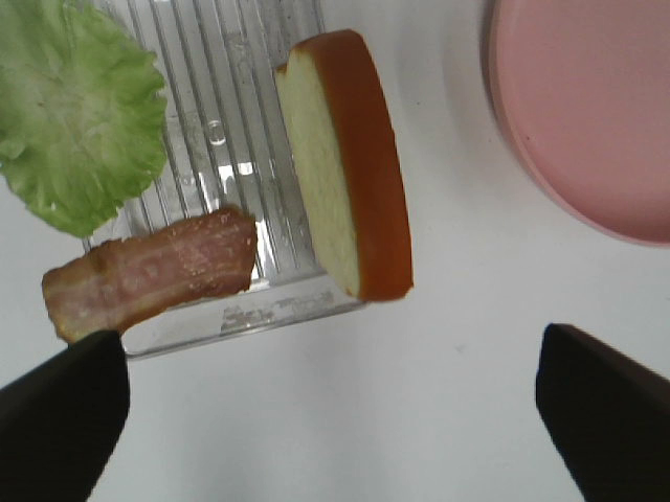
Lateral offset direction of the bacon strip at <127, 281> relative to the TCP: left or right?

I'm going with left.

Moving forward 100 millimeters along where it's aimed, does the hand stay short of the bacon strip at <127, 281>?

yes

